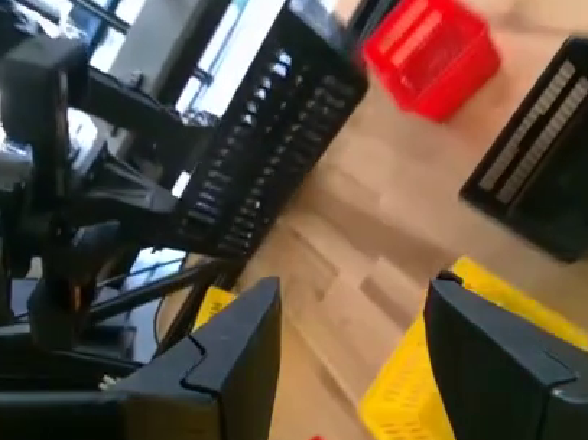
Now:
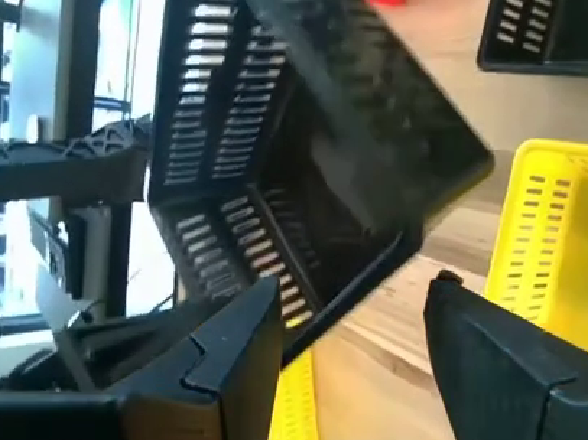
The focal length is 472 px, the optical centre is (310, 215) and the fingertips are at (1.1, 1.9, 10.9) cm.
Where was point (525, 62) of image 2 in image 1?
[490, 207]
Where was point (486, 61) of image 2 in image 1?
[463, 195]
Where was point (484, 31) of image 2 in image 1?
[471, 175]
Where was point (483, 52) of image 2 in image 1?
[464, 188]
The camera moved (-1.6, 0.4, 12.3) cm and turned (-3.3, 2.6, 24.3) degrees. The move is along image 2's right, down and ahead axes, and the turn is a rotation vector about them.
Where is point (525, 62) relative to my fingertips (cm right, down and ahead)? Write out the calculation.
Same point in image 1: (490, 207)
Lens distortion: small
Corrected for the turn = (490, 207) rotated by (3.3, -2.6, -24.3) degrees = (443, 112)
Shift in x = 443 - 525 = -82 px
Pixels from centre = 443 - 310 = 133 px
Depth = (focal length × move right - pixels from centre × move ahead) / shift = (472 × (-1.6) - 133 × 12.3) / (-82) = (-755.2 - 1635.9) / (-82) = -2391.1 / (-82) = 29.2 cm
Right of the camera = (x - centre x) × depth / focal length = (525 - 310) × 29.2 / 472 = 13.3 cm
Down from the camera = (y - centre y) × depth / focal length = (62 - 215) × 29.2 / 472 = -9.5 cm
Offset = (right, down, depth) - fingertips = (13.3, -9.5, 29.2) - (1.1, 1.9, 10.9) = (12.2, -11.4, 18.3) cm
Would closing now pinch that exact spot? no
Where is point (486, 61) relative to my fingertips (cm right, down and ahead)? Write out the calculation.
Same point in image 1: (463, 195)
Lens distortion: small
Corrected for the turn = (463, 195) rotated by (3.3, -2.6, -24.3) degrees = (414, 112)
Shift in x = 414 - 486 = -72 px
Pixels from centre = 414 - 310 = 104 px
Depth = (focal length × move right - pixels from centre × move ahead) / shift = (472 × (-1.6) - 104 × 12.3) / (-72) = (-755.2 - 1279.2) / (-72) = -2034.4 / (-72) = 28.3 cm
Right of the camera ≈ 10.6 cm
Down from the camera ≈ -9.4 cm
Offset = (right, down, depth) - fingertips = (10.6, -9.4, 28.3) - (1.1, 1.9, 10.9) = (9.5, -11.3, 17.4) cm
Would closing now pinch that exact spot? no
